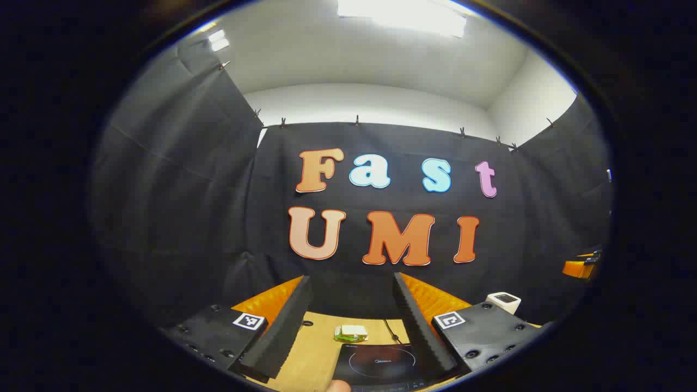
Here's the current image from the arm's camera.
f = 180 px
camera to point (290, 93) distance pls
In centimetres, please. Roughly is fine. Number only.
236
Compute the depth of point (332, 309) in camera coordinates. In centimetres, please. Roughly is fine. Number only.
76
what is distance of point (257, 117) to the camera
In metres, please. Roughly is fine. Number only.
1.06
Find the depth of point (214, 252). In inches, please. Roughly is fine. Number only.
23
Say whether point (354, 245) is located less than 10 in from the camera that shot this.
No.
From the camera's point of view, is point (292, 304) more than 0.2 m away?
No.
